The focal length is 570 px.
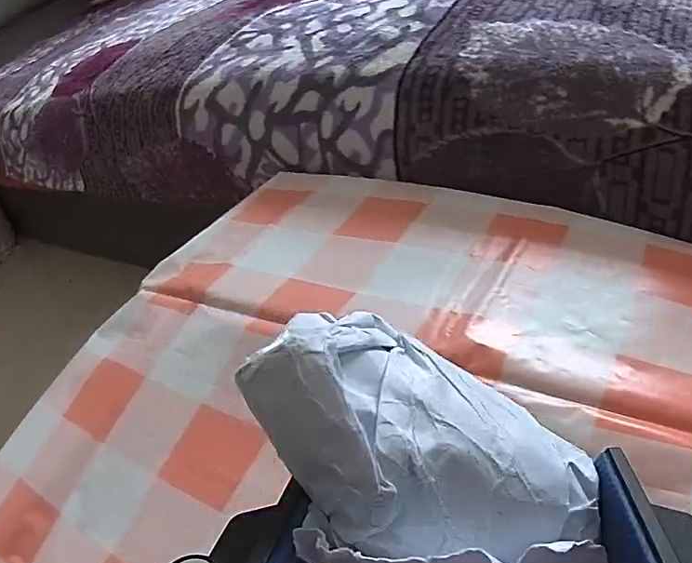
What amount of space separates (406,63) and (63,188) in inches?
26.04

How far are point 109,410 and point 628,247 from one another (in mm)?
378

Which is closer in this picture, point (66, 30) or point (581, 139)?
point (581, 139)

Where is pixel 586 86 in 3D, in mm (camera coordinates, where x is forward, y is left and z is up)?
(392, -176, 153)

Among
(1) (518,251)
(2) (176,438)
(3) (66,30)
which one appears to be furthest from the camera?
(3) (66,30)

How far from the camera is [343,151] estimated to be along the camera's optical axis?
52.9cm

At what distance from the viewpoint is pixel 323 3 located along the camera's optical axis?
67.7 cm

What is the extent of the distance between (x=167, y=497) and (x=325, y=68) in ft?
1.310

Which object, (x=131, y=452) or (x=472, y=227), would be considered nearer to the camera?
(x=131, y=452)

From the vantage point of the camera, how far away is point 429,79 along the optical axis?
460 millimetres

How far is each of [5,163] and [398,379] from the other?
3.729ft

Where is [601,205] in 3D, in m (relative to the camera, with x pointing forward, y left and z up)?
(0.411, -0.195, 0.062)

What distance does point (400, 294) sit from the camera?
36.9 cm

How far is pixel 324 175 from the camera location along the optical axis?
535 mm

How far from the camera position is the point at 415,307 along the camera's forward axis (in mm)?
355

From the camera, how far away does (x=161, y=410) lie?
1.168 feet

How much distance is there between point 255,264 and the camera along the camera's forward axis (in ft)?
1.425
